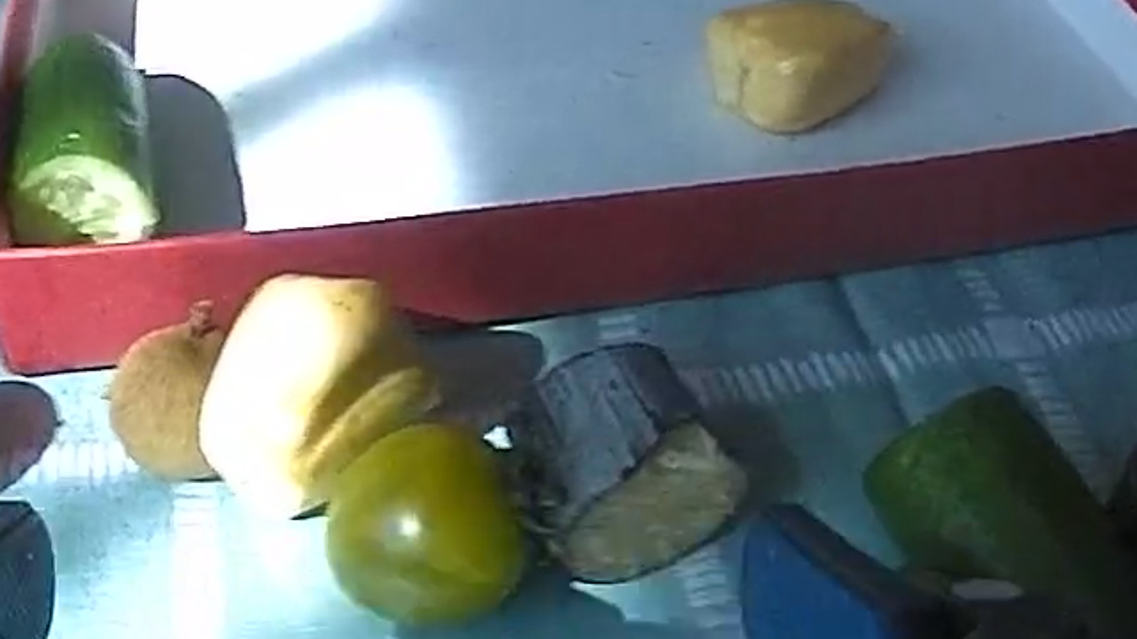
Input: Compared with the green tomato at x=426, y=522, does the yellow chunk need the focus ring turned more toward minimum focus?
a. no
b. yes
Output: a. no
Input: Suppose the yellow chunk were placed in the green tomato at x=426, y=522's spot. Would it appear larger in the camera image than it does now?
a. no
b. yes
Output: b. yes
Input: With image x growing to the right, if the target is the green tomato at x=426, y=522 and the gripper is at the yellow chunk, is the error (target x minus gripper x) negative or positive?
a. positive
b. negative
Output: b. negative
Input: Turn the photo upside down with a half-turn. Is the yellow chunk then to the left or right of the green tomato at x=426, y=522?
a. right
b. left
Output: b. left
